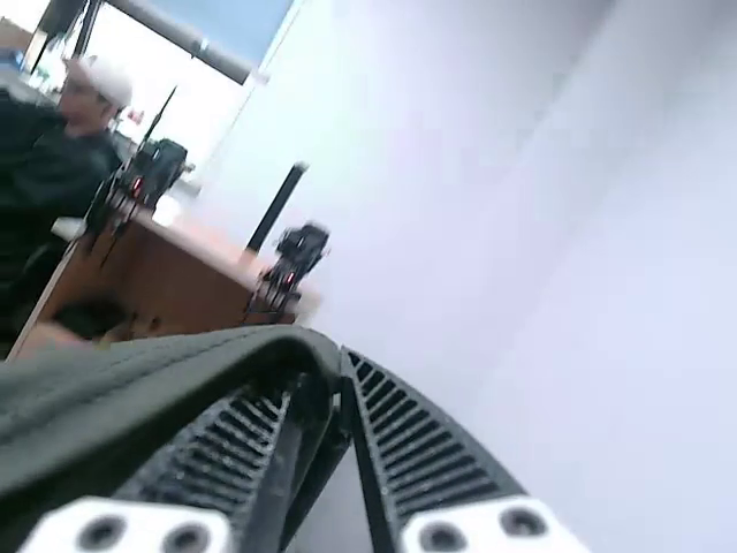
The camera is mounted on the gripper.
> Which is the more faraway one, pixel (396,466) or pixel (640,531)?
pixel (640,531)
> Going by depth from the camera, is pixel (179,330) the nearer one relative to pixel (726,311)?
no
> What's the distance from my viewpoint to pixel (364,233), in feet?
6.4
> Please determine how far apart pixel (396,466) and pixel (640,531) are. Give it in feet.
3.5
> From this vantage point, how far off is pixel (279,76), in feet?
6.6
> What's the distance from my viewpoint to pixel (472,345), in feet?
5.6
